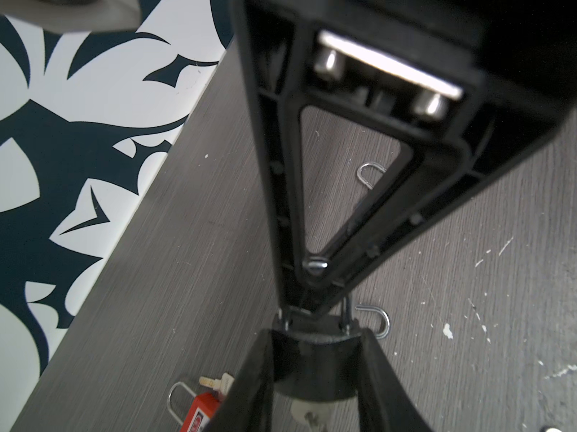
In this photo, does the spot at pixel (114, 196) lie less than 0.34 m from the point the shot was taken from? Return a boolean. false
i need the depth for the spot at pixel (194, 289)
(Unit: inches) 13.9
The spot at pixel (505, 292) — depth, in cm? 19.4
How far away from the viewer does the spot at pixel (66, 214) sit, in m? 0.445
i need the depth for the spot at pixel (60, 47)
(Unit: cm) 39.7
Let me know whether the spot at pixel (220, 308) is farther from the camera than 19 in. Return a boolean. false
